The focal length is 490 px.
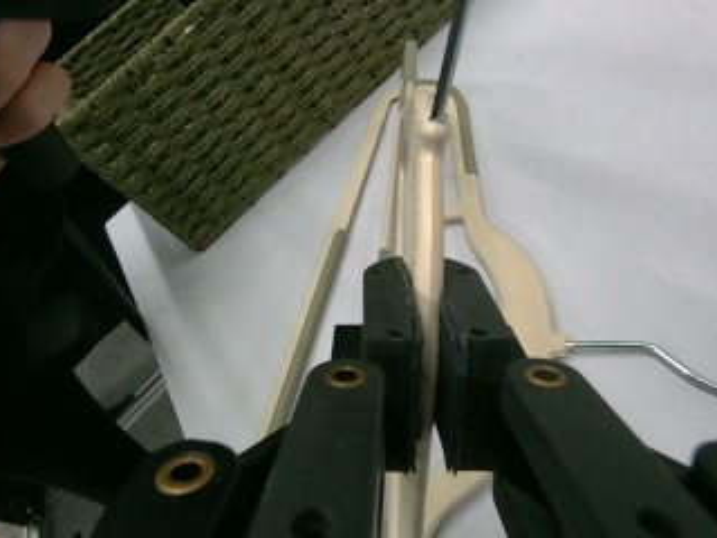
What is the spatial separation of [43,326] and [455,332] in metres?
0.43

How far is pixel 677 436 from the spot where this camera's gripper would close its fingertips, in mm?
99

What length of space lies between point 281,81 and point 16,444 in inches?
14.41

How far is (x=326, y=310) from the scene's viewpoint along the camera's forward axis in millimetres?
257

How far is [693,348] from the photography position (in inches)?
6.08

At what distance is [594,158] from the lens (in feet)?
0.73

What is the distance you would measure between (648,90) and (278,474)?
0.837 ft

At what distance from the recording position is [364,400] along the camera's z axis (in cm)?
6.7

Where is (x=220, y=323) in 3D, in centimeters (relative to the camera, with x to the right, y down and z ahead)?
(-8.3, 3.3, 29.7)

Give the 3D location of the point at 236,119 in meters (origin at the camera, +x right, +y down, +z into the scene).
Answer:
(-0.082, -0.100, 0.329)

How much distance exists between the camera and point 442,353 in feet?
0.28

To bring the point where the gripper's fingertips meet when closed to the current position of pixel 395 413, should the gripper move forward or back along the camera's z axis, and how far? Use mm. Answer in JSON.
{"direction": "back", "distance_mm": 32}

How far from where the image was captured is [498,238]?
8.67 inches

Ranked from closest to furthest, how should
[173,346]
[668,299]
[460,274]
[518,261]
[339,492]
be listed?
1. [339,492]
2. [460,274]
3. [668,299]
4. [518,261]
5. [173,346]

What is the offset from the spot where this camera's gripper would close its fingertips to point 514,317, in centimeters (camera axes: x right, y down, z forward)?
(4.9, 1.3, 8.0)

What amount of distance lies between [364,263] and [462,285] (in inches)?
6.57

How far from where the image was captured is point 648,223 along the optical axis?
0.619 ft

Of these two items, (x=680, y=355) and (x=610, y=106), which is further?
(x=610, y=106)

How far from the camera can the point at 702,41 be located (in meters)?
0.23

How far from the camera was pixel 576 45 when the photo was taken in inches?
10.93

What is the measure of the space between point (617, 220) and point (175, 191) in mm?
269

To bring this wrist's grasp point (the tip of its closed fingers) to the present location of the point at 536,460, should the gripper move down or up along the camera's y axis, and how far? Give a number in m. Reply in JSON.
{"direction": "down", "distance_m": 0.017}

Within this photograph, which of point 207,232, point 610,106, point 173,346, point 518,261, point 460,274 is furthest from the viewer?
point 207,232

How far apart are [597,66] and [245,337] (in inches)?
9.64

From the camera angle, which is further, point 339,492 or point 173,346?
point 173,346

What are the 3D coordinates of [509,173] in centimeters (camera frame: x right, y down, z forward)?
(7.7, -4.8, 24.5)

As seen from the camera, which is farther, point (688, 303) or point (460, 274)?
point (688, 303)
